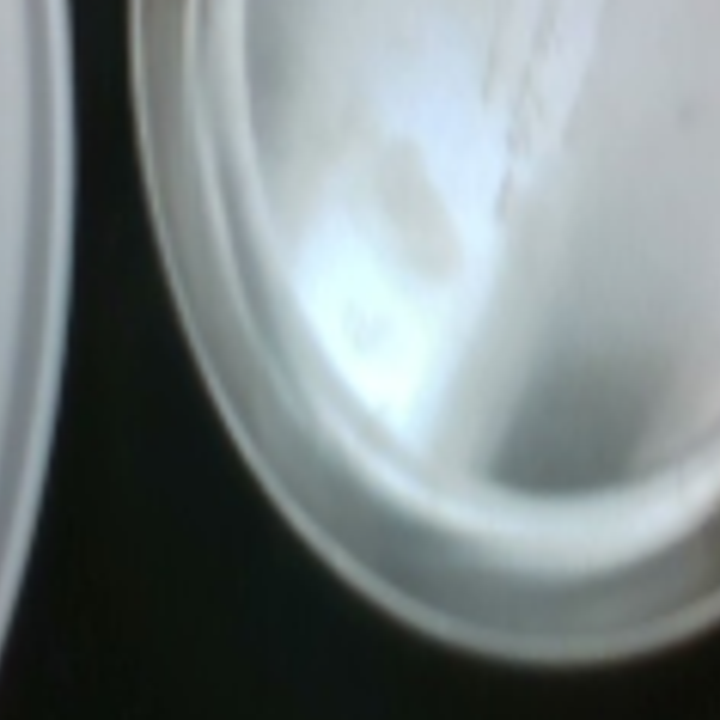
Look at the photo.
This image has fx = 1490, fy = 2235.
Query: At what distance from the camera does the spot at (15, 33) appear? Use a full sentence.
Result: Seen from the camera, the spot at (15, 33) lies at a depth of 29.0 cm.
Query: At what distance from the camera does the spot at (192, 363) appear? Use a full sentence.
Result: Seen from the camera, the spot at (192, 363) lies at a depth of 30.6 cm.
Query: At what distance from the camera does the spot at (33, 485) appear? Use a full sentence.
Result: Seen from the camera, the spot at (33, 485) lies at a depth of 29.7 cm.
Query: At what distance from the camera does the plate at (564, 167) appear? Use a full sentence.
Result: Seen from the camera, the plate at (564, 167) lies at a depth of 30.2 cm.
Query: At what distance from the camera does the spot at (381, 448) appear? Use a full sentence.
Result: Seen from the camera, the spot at (381, 448) lies at a depth of 30.3 cm.
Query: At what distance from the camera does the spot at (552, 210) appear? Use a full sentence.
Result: Seen from the camera, the spot at (552, 210) lies at a depth of 30.2 cm.
